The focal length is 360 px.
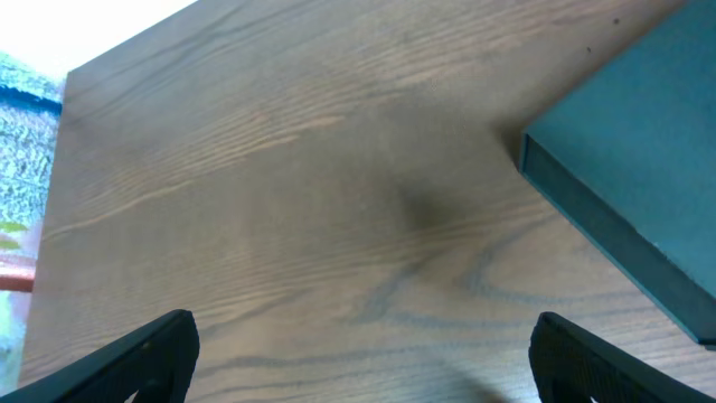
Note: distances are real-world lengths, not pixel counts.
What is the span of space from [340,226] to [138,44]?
529 millimetres

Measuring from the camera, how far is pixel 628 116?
0.237 m

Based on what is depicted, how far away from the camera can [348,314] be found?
35.1cm

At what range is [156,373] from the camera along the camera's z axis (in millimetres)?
79

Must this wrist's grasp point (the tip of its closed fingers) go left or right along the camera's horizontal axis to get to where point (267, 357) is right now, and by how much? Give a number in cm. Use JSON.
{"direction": "left", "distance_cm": 9.4}

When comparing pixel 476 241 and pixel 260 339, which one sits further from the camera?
pixel 260 339

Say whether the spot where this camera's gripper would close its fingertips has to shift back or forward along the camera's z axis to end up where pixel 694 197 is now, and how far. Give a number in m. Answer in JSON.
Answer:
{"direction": "forward", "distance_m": 0.114}

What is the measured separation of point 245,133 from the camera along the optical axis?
47.1 cm

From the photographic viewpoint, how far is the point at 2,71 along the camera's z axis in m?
0.570

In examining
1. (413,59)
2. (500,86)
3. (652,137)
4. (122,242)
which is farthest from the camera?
(122,242)

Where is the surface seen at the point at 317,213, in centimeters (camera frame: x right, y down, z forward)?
(-4.9, 1.2, 39.8)

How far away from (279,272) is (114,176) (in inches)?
13.11

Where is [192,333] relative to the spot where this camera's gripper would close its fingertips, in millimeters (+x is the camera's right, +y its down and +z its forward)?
(-44, 1, 0)

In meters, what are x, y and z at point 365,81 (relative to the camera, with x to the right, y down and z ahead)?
(0.004, -0.144, 0.433)

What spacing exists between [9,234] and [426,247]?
60.3 centimetres

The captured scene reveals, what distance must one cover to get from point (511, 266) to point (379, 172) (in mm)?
159

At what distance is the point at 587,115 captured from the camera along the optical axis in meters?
0.247

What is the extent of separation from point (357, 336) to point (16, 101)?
0.661 metres

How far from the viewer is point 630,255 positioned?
251 millimetres

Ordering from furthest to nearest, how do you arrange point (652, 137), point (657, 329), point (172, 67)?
point (172, 67) > point (657, 329) > point (652, 137)

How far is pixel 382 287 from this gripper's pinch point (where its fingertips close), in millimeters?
258

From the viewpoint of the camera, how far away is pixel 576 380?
76 mm

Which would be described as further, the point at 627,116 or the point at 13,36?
the point at 13,36

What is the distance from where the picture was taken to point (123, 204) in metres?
0.510

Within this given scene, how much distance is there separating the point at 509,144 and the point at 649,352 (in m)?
0.198

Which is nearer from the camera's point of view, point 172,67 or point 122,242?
point 122,242

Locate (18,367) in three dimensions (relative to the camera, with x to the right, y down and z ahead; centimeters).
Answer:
(-46.3, 22.3, 48.6)
